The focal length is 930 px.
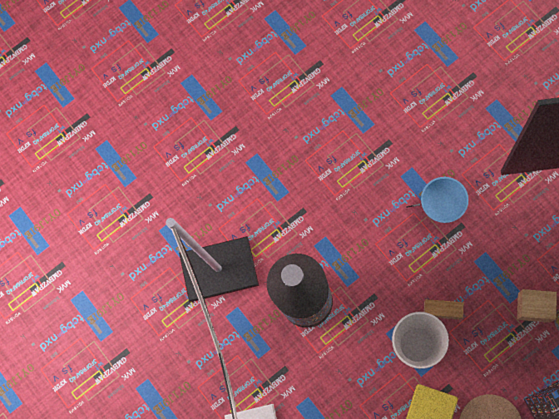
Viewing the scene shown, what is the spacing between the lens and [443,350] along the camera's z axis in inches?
57.17

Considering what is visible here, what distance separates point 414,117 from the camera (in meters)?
1.64

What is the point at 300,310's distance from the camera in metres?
1.35

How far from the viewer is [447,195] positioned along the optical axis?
160.0 centimetres

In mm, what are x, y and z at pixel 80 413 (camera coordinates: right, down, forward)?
(-336, 345, 1584)

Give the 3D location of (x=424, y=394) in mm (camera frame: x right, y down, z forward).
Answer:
(235, 300, 1506)

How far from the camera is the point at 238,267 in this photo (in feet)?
5.24

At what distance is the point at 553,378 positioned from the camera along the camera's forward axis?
152.1 cm

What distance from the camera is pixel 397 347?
58.55 inches

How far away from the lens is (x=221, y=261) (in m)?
1.60

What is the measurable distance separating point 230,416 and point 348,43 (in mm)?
688

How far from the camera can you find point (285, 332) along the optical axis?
1.58 m

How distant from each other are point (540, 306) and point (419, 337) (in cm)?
20.3

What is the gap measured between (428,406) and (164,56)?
77.7 centimetres

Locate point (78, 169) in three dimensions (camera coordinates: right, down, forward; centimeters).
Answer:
(-35.9, -7.2, 167.8)
